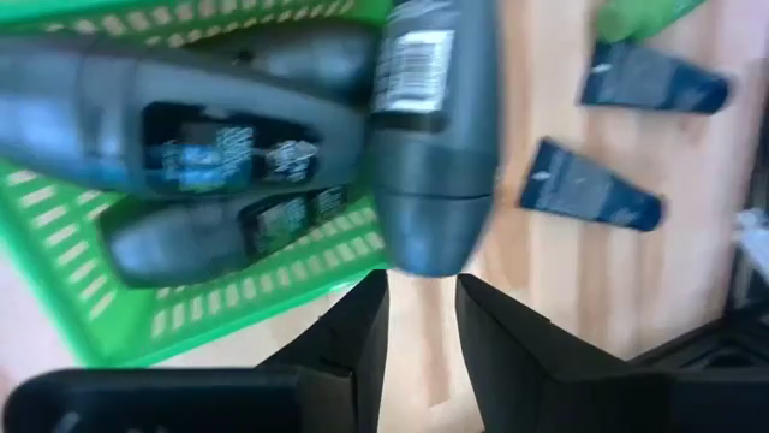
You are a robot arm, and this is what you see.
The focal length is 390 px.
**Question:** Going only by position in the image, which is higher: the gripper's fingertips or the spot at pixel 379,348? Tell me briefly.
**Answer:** In the image, the gripper's fingertips appear higher than the spot at pixel 379,348.

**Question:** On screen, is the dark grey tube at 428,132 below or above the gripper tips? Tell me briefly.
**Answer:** The dark grey tube at 428,132 appears above the gripper tips in the image.

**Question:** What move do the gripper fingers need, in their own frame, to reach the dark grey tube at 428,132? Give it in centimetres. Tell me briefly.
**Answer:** That's 0.2 cm to the right, 4.0 cm up and 2.0 cm forward.

